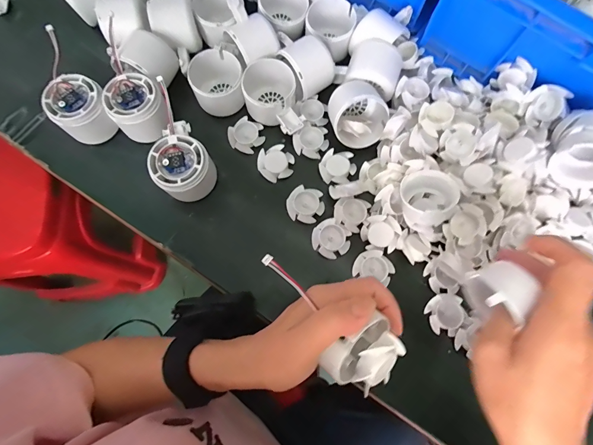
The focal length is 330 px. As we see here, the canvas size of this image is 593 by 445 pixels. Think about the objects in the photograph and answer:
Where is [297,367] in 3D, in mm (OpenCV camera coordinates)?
(1, 95, 219)

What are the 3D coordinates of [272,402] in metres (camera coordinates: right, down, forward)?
(-0.037, 0.277, 0.515)

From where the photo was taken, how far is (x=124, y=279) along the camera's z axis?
932 mm

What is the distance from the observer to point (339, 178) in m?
0.372

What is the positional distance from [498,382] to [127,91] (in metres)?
0.408

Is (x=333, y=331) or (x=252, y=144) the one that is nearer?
(x=333, y=331)

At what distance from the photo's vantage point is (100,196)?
0.453 m

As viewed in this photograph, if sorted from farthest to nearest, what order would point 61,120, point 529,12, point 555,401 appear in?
point 61,120, point 529,12, point 555,401

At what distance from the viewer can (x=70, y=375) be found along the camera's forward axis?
10.32 inches

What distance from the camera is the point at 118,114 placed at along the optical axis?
0.344 metres

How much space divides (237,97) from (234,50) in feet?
0.213

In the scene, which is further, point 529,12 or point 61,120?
point 61,120

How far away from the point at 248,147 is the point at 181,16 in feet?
0.533

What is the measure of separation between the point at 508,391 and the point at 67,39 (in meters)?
0.585

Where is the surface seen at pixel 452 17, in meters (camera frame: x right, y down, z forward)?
(0.164, -0.215, 0.346)

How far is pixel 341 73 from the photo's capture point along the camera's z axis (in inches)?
15.46

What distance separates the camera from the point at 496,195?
0.329 meters

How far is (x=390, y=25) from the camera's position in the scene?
37.0cm

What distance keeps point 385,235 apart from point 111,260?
74.4cm

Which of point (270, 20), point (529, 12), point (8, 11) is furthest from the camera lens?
point (8, 11)

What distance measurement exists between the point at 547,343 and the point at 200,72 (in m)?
0.397

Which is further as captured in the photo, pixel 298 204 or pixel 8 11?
pixel 8 11

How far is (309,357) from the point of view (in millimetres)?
214
